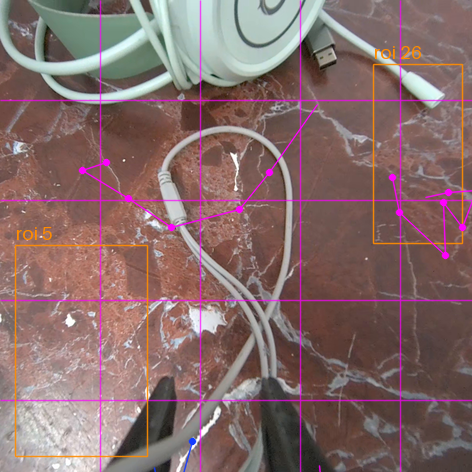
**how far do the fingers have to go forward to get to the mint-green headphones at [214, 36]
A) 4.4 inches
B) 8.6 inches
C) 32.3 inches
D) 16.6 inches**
A

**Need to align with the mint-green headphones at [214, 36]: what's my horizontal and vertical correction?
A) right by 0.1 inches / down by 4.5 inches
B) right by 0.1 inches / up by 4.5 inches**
B

